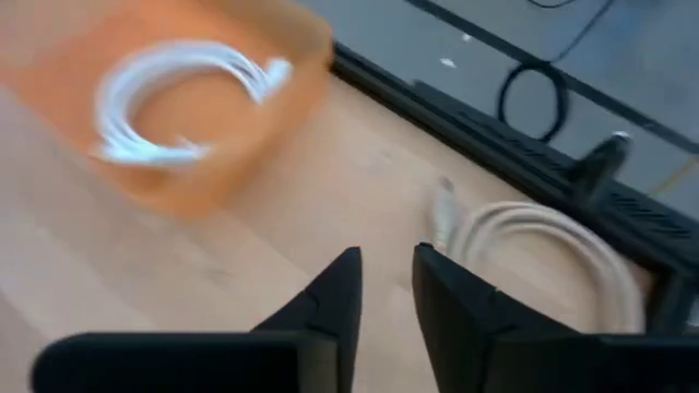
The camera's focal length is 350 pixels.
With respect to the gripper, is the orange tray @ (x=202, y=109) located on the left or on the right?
left
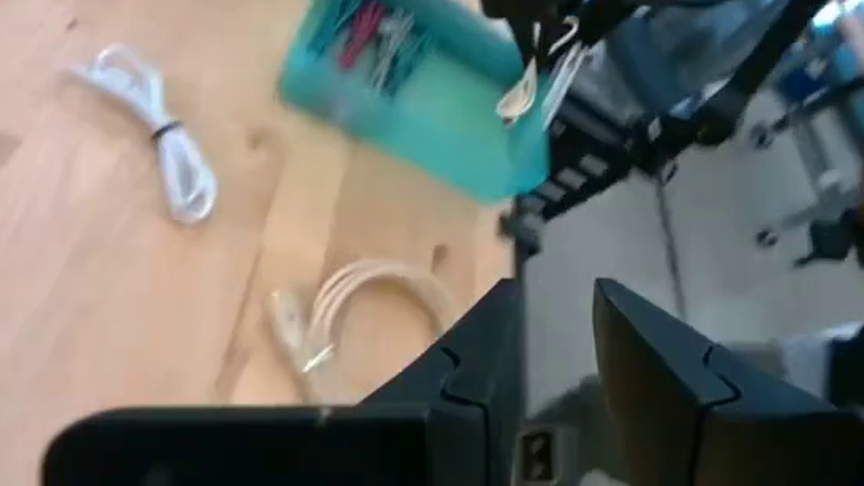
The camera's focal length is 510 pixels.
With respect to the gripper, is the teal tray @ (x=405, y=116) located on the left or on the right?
left
